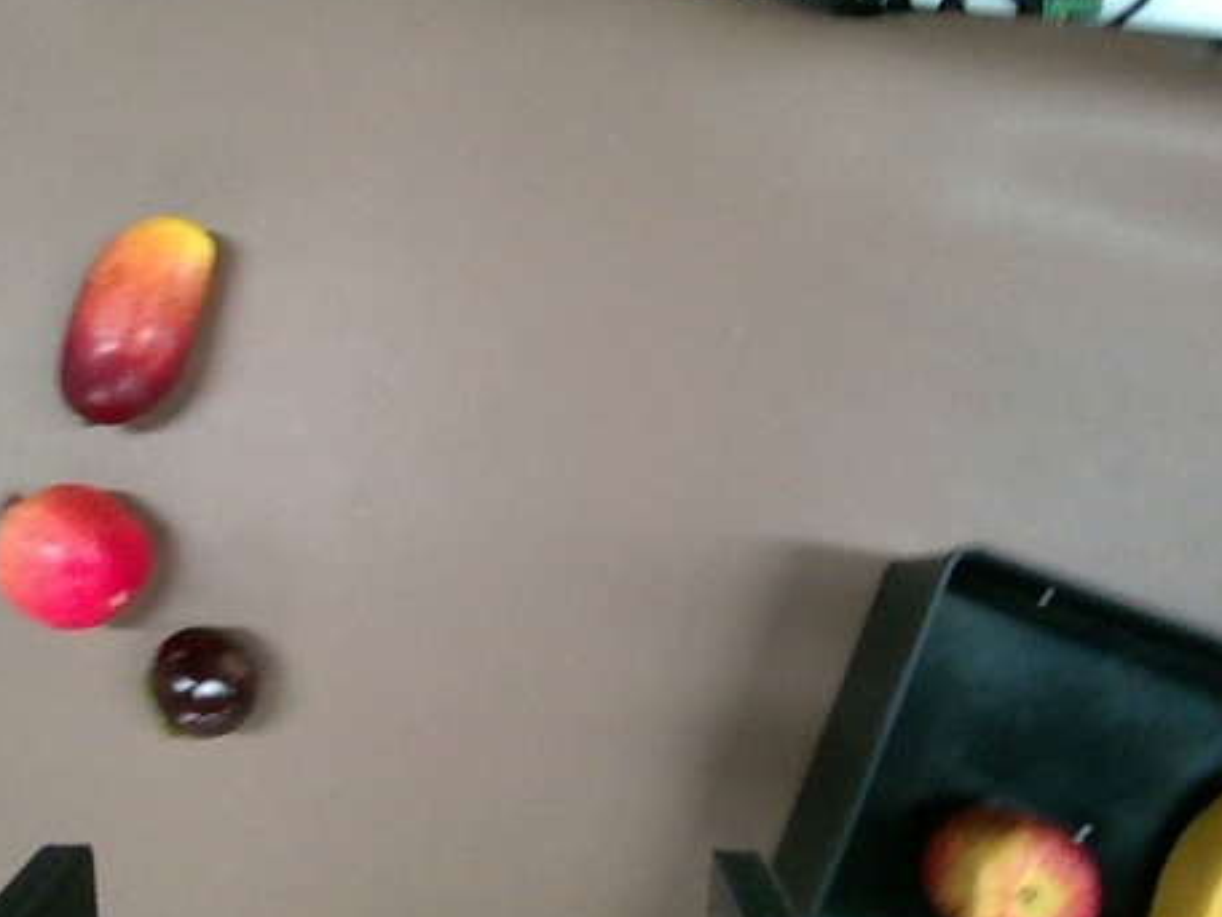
<question>Before I do anything, I need to know how wide the smooth red fruit located at [146, 285] is. Measure in centimetres.</question>
<answer>6.0 centimeters</answer>
<question>How much length does the smooth red fruit located at [146, 285] have, in centimetres?</question>
<answer>11.5 centimeters</answer>
